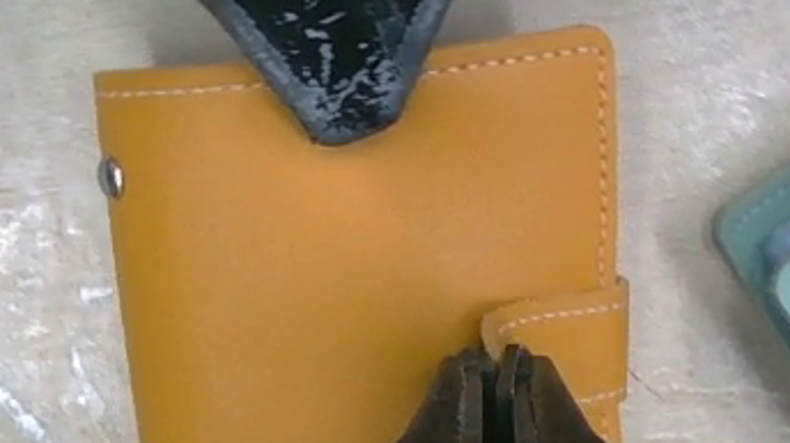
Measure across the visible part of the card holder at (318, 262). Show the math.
Physical size ≈ 7.7 cm
Edge pixels: (119, 290), (617, 242)
Size in pixels = sqrt((617 - 119)^2 + (290 - 242)^2) = 500 px
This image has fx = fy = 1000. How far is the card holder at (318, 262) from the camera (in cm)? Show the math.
Depth = focal length * physical size / size in pixels = 1000 * 7.7 / 500 = 15.4 cm
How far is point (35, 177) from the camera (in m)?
0.17
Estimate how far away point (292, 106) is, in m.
0.13
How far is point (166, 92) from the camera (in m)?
0.14
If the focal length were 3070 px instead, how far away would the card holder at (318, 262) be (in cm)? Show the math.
Depth = focal length * physical size / size in pixels = 3070 * 7.7 / 500 = 47.3 cm
